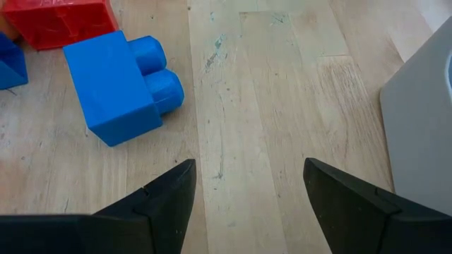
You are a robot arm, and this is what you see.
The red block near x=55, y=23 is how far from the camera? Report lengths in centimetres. 16.3
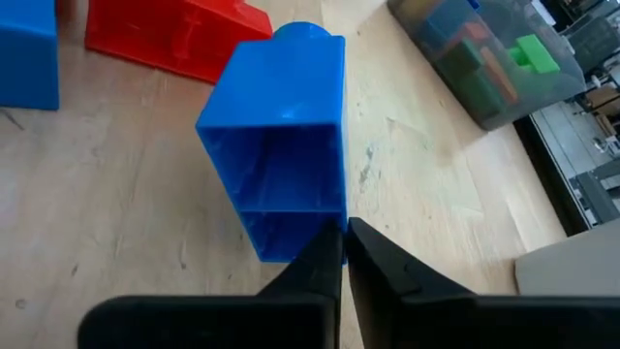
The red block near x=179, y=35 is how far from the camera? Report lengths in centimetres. 11.8
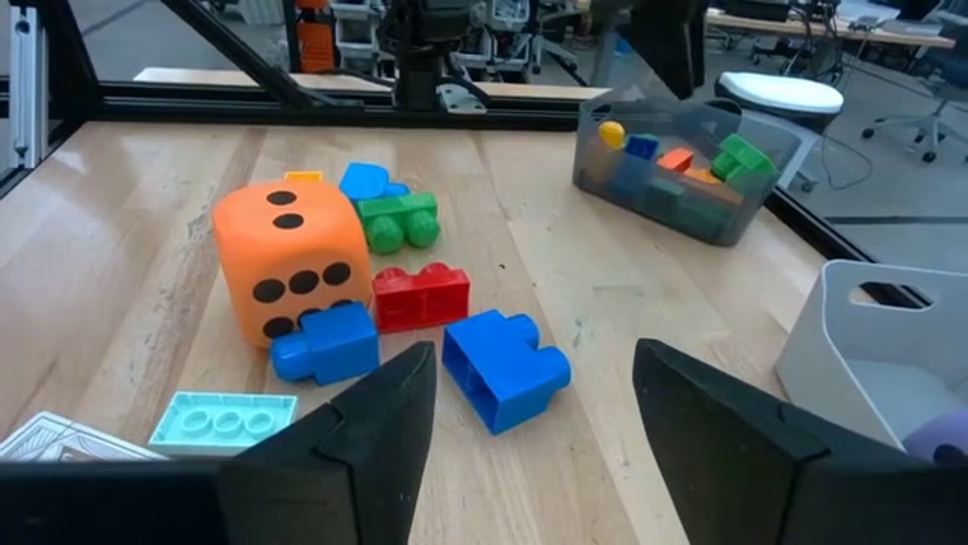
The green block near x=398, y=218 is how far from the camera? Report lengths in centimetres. 39.5
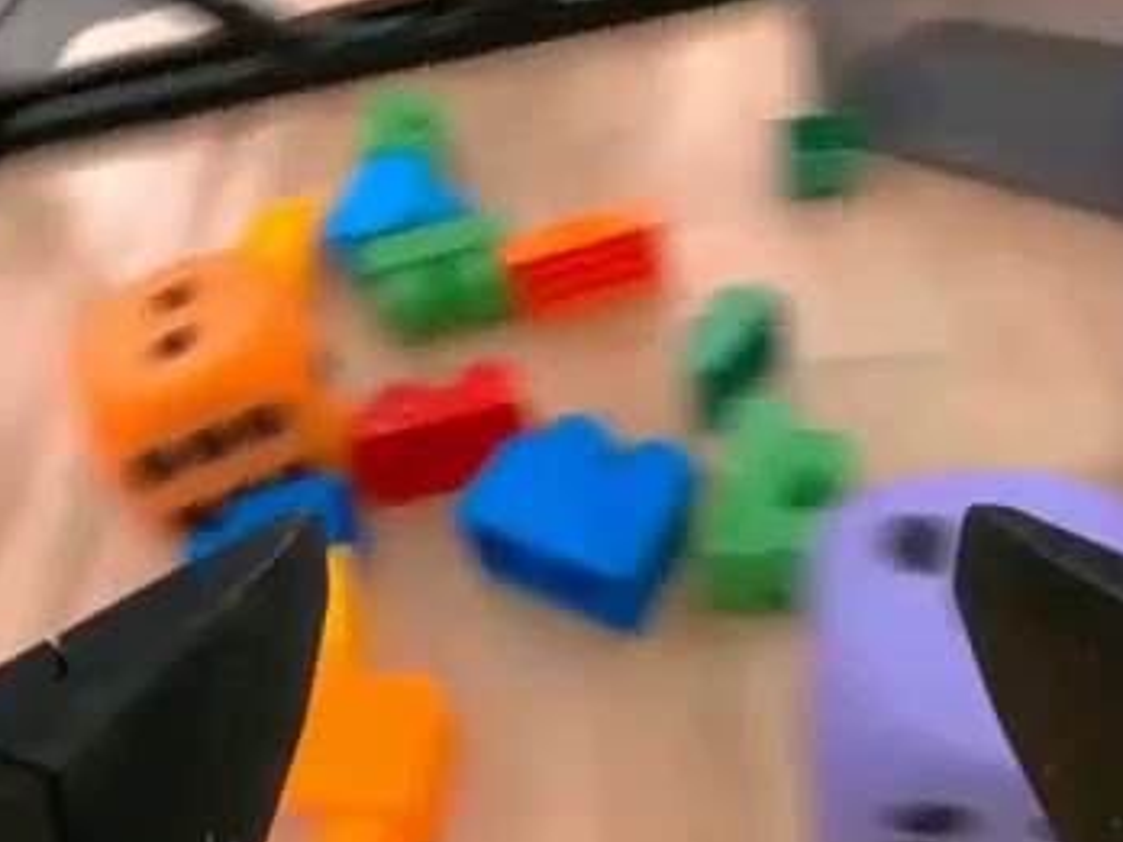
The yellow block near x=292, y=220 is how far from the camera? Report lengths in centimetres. 50.2
